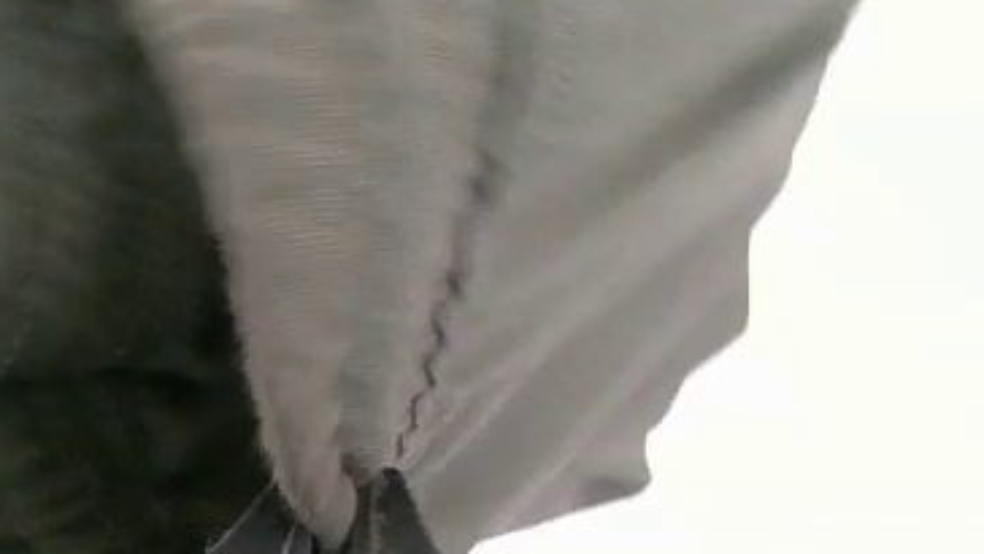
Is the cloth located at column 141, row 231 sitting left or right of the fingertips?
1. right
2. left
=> 2
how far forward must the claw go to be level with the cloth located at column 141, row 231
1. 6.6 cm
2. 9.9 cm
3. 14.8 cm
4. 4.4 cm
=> 4
